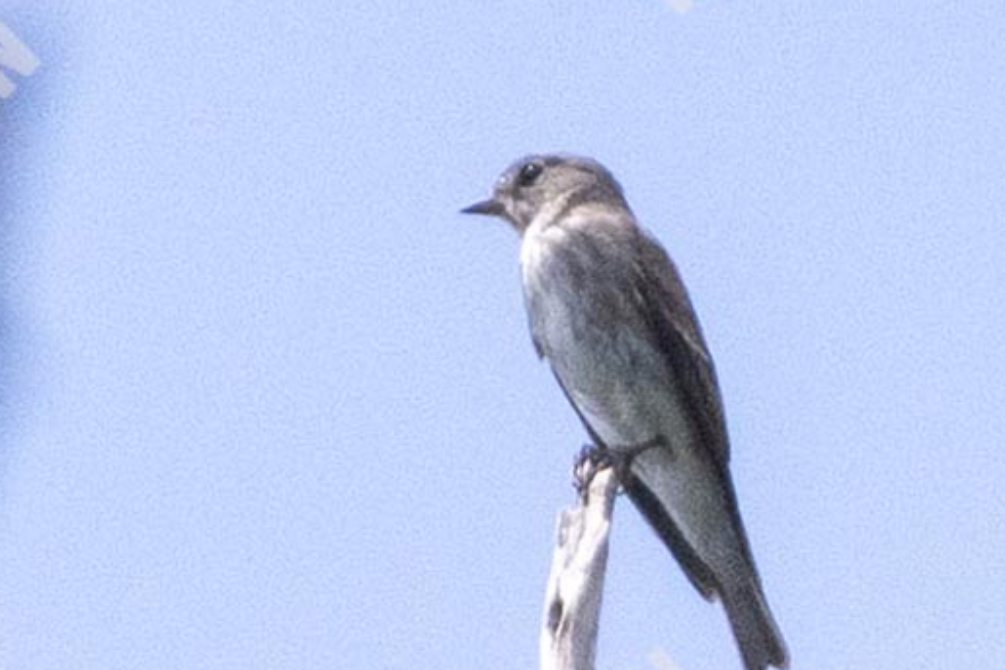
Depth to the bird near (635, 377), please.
Around 1.083 metres.
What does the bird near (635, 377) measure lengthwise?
I'd guess 0.130 metres.
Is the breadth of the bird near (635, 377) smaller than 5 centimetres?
Yes
